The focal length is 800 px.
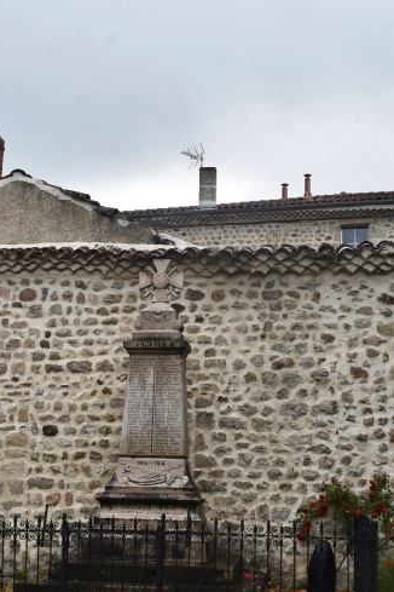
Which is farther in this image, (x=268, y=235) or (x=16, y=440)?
(x=268, y=235)

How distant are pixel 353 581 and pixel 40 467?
13.6ft

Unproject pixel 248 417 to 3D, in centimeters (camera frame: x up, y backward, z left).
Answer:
(-152, -991, -64)

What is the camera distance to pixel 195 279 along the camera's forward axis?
34.3 ft

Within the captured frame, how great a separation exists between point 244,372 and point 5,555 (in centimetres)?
383

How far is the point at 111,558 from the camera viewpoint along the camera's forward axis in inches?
303

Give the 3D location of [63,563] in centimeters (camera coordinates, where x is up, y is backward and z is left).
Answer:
(-237, -691, 119)

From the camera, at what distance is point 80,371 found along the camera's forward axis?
34.1 feet

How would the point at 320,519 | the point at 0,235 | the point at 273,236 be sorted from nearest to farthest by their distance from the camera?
1. the point at 320,519
2. the point at 0,235
3. the point at 273,236

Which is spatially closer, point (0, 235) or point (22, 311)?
point (22, 311)

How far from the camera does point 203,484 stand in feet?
32.1

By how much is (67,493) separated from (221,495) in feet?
6.55

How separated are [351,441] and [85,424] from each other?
3.37 metres

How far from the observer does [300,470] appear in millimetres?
9654

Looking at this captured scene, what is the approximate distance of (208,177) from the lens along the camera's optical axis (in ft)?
77.6

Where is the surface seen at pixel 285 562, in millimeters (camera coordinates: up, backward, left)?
(-3184, -9361, -1065)

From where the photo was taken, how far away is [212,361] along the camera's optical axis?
401 inches

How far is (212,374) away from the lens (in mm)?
10125

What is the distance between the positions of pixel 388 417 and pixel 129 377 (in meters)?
3.19

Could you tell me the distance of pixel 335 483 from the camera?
9497 mm

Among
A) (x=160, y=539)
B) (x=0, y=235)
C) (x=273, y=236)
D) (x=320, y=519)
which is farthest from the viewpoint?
(x=273, y=236)

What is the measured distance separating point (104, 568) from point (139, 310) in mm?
3381

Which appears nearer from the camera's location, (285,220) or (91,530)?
(91,530)
